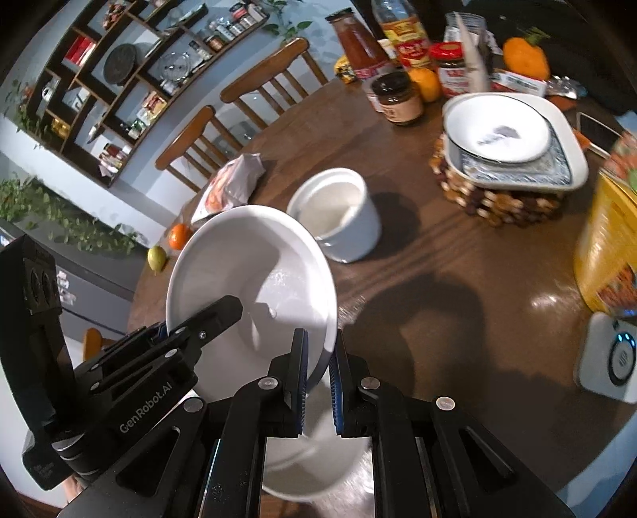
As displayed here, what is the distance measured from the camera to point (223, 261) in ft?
0.53

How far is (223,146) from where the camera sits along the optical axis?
49.17 inches

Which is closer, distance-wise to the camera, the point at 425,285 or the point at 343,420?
the point at 343,420

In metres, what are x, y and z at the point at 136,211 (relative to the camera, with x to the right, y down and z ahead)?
(-1.119, -0.379, 1.193)

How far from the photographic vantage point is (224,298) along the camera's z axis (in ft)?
0.50

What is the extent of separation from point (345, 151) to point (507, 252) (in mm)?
273

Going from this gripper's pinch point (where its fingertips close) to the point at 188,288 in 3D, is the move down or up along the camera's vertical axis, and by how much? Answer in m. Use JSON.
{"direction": "up", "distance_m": 0.026}

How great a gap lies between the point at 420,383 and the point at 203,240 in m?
0.19

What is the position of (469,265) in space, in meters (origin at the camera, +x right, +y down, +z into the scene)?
(0.135, -0.006, 0.187)

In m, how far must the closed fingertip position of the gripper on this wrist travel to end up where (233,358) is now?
0.07

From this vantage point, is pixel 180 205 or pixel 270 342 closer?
pixel 270 342

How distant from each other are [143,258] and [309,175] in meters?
1.53

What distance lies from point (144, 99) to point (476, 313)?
153.9 cm

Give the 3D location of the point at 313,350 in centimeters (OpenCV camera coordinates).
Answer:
(-0.2, 4.5, 13.7)

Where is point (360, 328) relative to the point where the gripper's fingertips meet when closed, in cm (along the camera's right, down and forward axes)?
(4.0, 1.5, 9.3)

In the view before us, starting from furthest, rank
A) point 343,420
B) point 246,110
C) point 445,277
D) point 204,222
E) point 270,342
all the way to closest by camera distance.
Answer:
point 246,110, point 204,222, point 445,277, point 270,342, point 343,420

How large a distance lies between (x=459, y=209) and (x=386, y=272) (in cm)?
10.0

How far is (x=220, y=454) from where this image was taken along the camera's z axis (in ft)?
0.15

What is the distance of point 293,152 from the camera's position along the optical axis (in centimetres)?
42.7

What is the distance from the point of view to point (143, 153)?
1072 millimetres

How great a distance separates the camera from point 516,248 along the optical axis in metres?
0.17

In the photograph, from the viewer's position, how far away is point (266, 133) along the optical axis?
0.55 meters

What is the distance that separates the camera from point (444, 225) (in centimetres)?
21.4

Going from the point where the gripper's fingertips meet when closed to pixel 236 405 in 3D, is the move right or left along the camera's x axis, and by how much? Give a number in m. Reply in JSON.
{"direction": "left", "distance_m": 0.026}

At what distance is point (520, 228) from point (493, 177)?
0.05 m

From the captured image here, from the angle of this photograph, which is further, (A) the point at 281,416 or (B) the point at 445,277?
(B) the point at 445,277

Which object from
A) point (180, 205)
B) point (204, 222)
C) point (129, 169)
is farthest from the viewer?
point (180, 205)
